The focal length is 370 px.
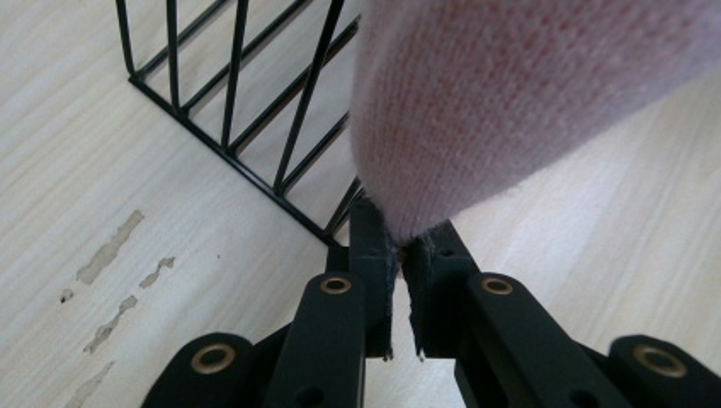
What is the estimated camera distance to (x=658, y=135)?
0.672 feet

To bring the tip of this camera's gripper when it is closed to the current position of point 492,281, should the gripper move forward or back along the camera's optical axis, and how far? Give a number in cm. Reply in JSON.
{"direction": "back", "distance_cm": 3.9}

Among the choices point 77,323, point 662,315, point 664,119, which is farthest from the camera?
point 664,119

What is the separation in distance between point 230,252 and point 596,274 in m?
0.181

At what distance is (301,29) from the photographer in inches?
8.07

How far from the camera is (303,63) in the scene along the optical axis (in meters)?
0.200

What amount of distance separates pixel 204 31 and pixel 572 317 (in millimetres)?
242

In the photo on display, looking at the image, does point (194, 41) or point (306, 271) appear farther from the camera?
point (194, 41)

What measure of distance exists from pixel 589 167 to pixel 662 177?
42 millimetres

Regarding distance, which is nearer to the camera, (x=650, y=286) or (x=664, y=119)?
(x=650, y=286)

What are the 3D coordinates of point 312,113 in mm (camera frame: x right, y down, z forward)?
(-25, -48, 192)

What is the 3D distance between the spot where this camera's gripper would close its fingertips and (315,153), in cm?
8.4

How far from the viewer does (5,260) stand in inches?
6.55

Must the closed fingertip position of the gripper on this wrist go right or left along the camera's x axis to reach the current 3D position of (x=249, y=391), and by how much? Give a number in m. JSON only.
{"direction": "left", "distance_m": 0.026}

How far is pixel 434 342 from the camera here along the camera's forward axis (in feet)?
0.266

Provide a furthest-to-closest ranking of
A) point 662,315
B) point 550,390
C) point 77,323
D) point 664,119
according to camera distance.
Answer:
point 664,119, point 662,315, point 77,323, point 550,390

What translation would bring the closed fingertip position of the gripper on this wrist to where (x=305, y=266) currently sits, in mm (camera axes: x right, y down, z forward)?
(-36, 22, 61)

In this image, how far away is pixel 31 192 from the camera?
0.571ft

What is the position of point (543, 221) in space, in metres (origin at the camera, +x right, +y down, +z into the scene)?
(0.094, 0.009, 0.189)

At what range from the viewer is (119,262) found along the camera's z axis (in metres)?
0.169

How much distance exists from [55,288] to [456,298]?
18.1 cm

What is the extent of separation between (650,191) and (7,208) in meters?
0.322

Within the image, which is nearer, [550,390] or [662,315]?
[550,390]

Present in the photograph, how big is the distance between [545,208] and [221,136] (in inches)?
6.49

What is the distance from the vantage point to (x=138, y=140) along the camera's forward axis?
0.183 metres

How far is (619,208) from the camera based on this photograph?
19.3 centimetres

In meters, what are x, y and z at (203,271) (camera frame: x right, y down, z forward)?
(-0.073, 0.031, 0.171)
